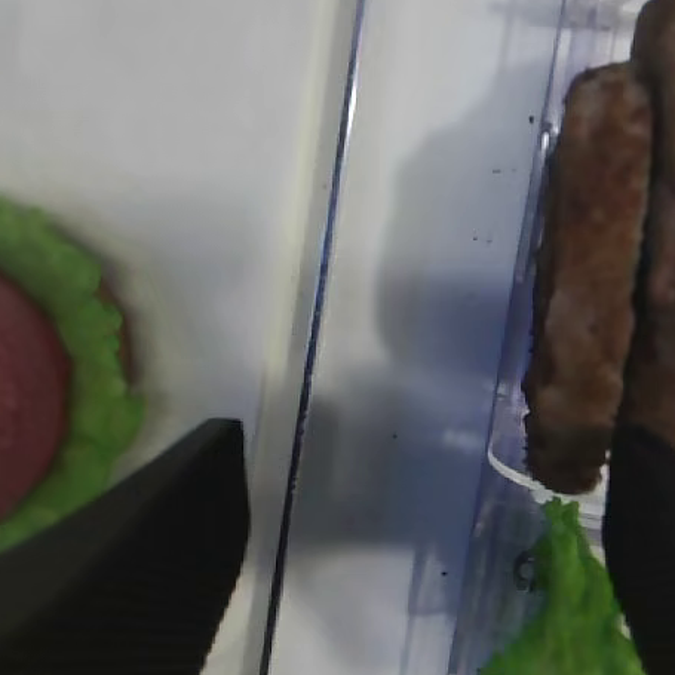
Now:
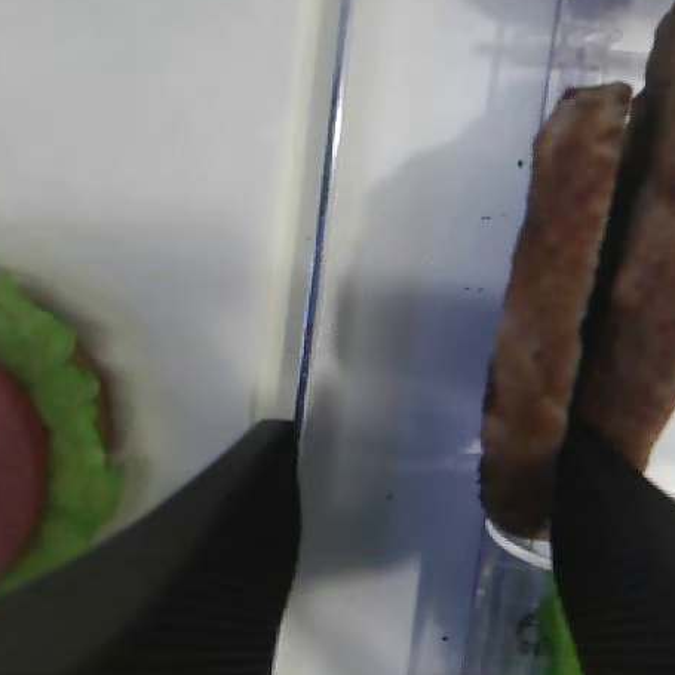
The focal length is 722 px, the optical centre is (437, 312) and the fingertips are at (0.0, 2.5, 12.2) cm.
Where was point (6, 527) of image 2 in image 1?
[30, 451]
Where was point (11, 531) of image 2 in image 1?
[34, 456]
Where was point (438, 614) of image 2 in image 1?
[439, 553]
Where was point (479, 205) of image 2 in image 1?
[491, 163]
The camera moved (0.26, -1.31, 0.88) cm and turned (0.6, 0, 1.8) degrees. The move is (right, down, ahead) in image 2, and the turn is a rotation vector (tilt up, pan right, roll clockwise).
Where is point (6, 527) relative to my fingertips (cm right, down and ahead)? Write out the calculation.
In image 1: (30, 451)
Lens distortion: small
Without the rotation = (30, 451) rotated by (-0.6, 0, -1.8) degrees = (34, 472)
Parallax in y = 472 - 527 = -55 px
Pixels from centre = 472 - 312 = 160 px
Depth = (focal length * move down - pixels from centre * move ahead) / parallax = (722 * (-1.31) - 160 * 0.88) / (-55) = (-945.82 - 140.8) / (-55) = -1086.62 / (-55) = 19.8 cm
Right of the camera: about -11.7 cm
Down from the camera: about 5.8 cm
From the fingertips = (right, down, depth) - fingertips = (-11.7, 5.8, 19.8) - (0.0, 2.5, 12.2) = (-11.7, 3.3, 7.6) cm
If I closed now, would that point be between the fingertips? no
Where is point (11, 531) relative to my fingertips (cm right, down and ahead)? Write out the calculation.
In image 1: (34, 456)
Lens distortion: small
Without the rotation = (34, 456) rotated by (-0.6, 0, -1.8) degrees = (38, 477)
Parallax in y = 477 - 531 = -54 px
Pixels from centre = 477 - 312 = 165 px
Depth = (focal length * move down - pixels from centre * move ahead) / parallax = (722 * (-1.31) - 165 * 0.88) / (-54) = (-945.82 - 145.2) / (-54) = -1091.02 / (-54) = 20.2 cm
Right of the camera = (x - centre x) * depth / focal length = (11 - 437) * 20.2 / 722 = -11.9 cm
Down from the camera = (y - centre y) * depth / focal length = (531 - 312) * 20.2 / 722 = 6.1 cm
From the fingertips = (right, down, depth) - fingertips = (-11.9, 6.1, 20.2) - (0.0, 2.5, 12.2) = (-11.9, 3.6, 8.0) cm
If I closed now, would that point be between the fingertips? no
